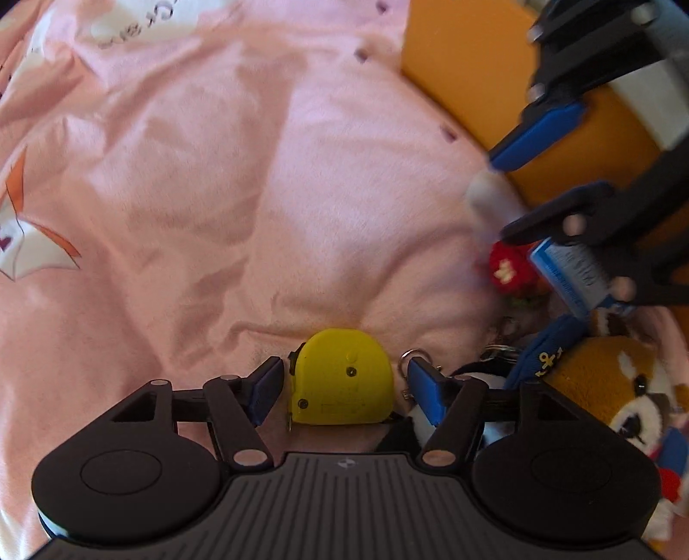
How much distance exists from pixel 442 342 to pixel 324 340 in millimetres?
62

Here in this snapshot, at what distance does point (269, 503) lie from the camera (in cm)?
4.6

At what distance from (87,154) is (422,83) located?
243mm

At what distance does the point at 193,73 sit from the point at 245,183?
0.109 meters

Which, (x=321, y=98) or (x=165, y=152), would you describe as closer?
(x=165, y=152)

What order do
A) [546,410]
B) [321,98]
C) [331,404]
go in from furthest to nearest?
[321,98]
[331,404]
[546,410]

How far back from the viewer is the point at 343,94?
0.586 ft

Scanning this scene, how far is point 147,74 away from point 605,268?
0.294 meters

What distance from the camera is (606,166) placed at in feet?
0.365

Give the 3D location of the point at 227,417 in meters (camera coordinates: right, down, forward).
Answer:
(-0.031, 0.035, 0.077)

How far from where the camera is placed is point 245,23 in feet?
0.694

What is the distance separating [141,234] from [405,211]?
5.71 inches

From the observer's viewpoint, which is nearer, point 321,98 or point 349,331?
point 349,331

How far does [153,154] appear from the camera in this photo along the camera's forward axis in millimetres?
158

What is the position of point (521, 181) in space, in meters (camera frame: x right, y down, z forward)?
(0.116, -0.069, 0.180)

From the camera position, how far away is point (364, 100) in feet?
0.580

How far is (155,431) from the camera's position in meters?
0.061

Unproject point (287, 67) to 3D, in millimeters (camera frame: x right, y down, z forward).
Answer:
(-41, -157, 189)

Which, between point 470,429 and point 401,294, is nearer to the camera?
point 470,429

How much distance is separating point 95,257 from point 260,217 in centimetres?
10.2

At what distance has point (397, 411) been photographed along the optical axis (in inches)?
5.94

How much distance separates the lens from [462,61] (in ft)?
0.490

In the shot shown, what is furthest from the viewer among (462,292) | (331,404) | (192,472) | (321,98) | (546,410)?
(321,98)
